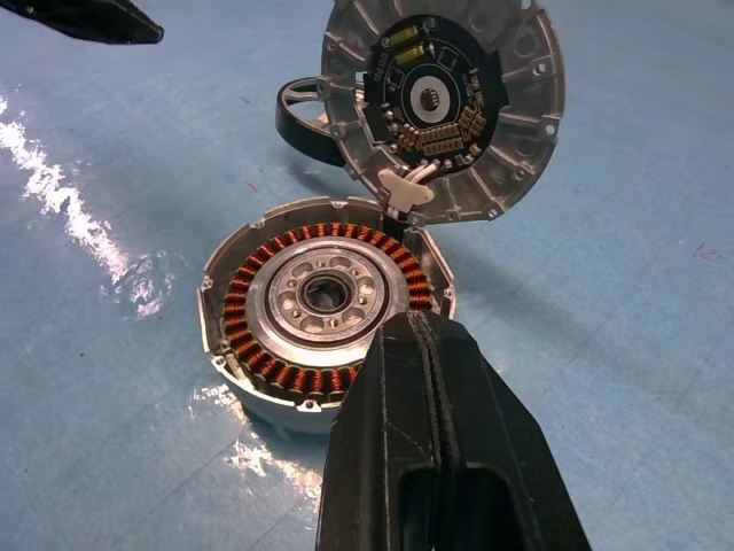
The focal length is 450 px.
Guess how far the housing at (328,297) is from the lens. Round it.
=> 0.17 m
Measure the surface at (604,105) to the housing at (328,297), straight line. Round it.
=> 0.24 m
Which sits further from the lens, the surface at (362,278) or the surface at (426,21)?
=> the surface at (362,278)
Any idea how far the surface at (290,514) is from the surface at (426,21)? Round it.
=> 0.17 m
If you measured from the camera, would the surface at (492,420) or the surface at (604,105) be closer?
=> the surface at (492,420)
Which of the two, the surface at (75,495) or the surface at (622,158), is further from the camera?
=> the surface at (622,158)
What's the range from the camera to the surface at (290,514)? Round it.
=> 0.15 m
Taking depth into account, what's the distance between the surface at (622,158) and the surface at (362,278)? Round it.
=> 0.18 m
